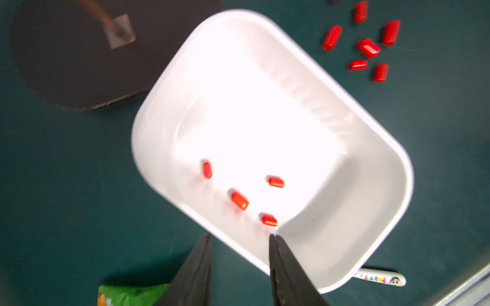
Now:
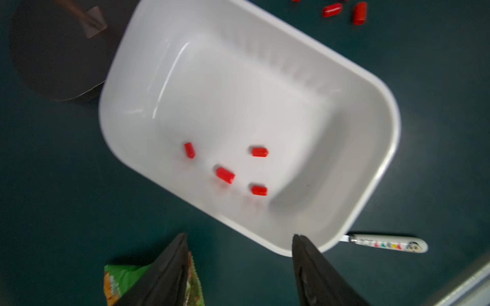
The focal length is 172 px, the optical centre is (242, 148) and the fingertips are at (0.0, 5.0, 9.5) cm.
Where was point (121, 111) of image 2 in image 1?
[152, 127]
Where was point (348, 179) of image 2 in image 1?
[355, 222]
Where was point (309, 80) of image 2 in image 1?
[332, 126]
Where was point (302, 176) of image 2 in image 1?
[310, 210]
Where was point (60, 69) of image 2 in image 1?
[75, 76]
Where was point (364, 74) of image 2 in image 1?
[384, 136]
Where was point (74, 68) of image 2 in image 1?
[91, 77]
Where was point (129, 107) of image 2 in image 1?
[158, 123]
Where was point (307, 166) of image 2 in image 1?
[316, 201]
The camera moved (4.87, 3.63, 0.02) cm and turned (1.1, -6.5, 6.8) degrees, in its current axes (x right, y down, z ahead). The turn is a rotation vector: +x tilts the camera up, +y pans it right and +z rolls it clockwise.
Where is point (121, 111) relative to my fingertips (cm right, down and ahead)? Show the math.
Match in image 1: (152, 127)
Lens distortion: small
Corrected for the turn = (152, 127) rotated by (-1.1, 6.5, -6.8) degrees = (174, 140)
Parallax in x = 174 − 121 = 53 px
Pixels from centre = 174 − 242 = -68 px
Depth = (focal length × move right − pixels from centre × move ahead) / parallax = (172 × 4.87 − (-68) × 0.02) / 53 = (837.64 − (-1.36)) / 53 = 839 / 53 = 15.8 cm
Right of the camera = (x − centre x) × depth / focal length = (121 − 242) × 15.8 / 172 = -11.1 cm
Down from the camera = (y − centre y) × depth / focal length = (111 − 148) × 15.8 / 172 = -3.4 cm
From the fingertips = (right, down, depth) − fingertips = (-11.1, -3.4, 15.8) − (0.0, 5.0, 9.5) = (-11.1, -8.4, 6.3) cm
Between the fingers? no
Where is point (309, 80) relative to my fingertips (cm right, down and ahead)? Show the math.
Match in image 1: (332, 126)
Lens distortion: small
Corrected for the turn = (332, 126) rotated by (-1.1, 6.5, -6.8) degrees = (355, 116)
Parallax in x = 355 − 309 = 46 px
Pixels from centre = 355 − 242 = 113 px
Depth = (focal length × move right − pixels from centre × move ahead) / parallax = (172 × 4.87 − 113 × 0.02) / 46 = (837.64 − 2.26) / 46 = 835.38 / 46 = 18.2 cm
Right of the camera ≈ 7.1 cm
Down from the camera ≈ -6.7 cm
From the fingertips = (right, down, depth) − fingertips = (7.1, -6.7, 18.2) − (0.0, 5.0, 9.5) = (7.1, -11.7, 8.7) cm
Between the fingers? no
